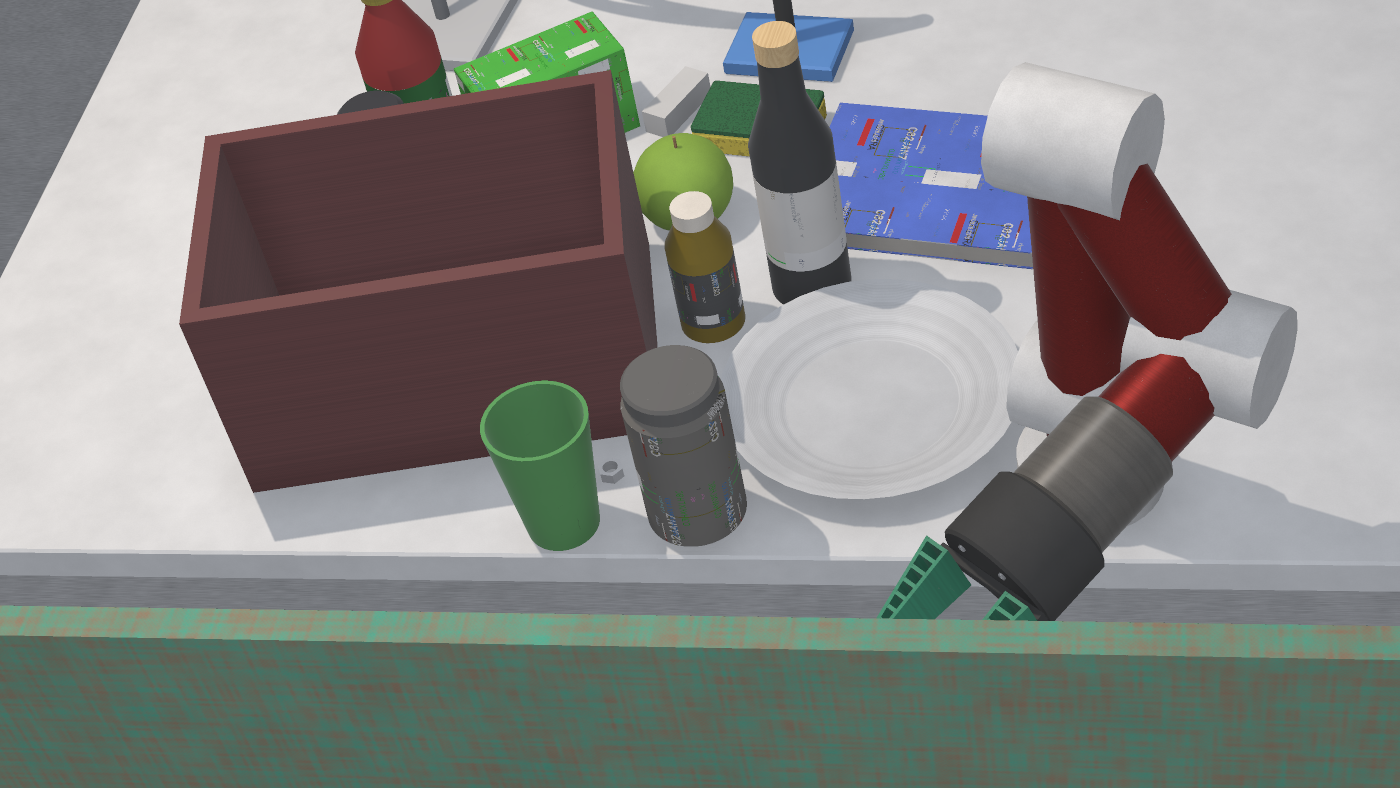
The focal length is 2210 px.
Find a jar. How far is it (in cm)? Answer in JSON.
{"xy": [683, 445], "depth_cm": 141.4}
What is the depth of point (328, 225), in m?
1.662
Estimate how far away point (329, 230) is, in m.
1.665
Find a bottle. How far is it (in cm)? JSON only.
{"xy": [703, 271], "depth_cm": 157.6}
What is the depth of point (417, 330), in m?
1.489
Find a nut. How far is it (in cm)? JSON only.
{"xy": [609, 466], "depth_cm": 155.2}
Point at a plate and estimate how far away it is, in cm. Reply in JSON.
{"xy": [870, 388], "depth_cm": 156.6}
